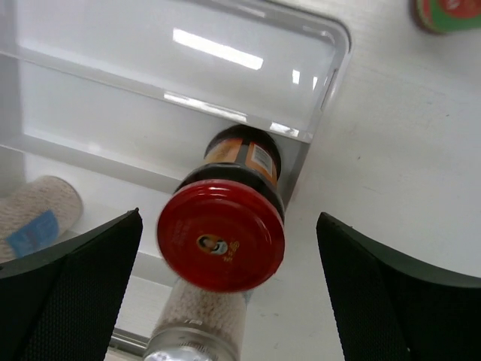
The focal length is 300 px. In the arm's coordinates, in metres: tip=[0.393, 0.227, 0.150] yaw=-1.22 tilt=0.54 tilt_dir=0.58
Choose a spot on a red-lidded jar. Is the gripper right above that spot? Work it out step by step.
Red-lidded jar: pixel (221, 225)
Where the gripper would land: (228, 217)
Error right in the picture ≈ -0.002 m
Error up in the picture ≈ 0.000 m
Picture right, in the arm's axes = (cos(yaw), sin(yaw)) = (cos(-1.22), sin(-1.22)) = (0.344, -0.939)
Picture up, in the arm's axes = (-sin(yaw), cos(yaw)) = (0.939, 0.344)
Move = error right × picture right + error up × picture up = -0.002 × (0.344, -0.939) + 0.000 × (0.939, 0.344) = (-0.001, 0.002) m
New position = tip + move = (0.393, 0.227) + (-0.001, 0.002) = (0.392, 0.229) m
Length of the move = √((-0.001)² + 0.002²) = 0.002 m
Lined up (within 0.02 m)? 0.002 < 0.02, so yes
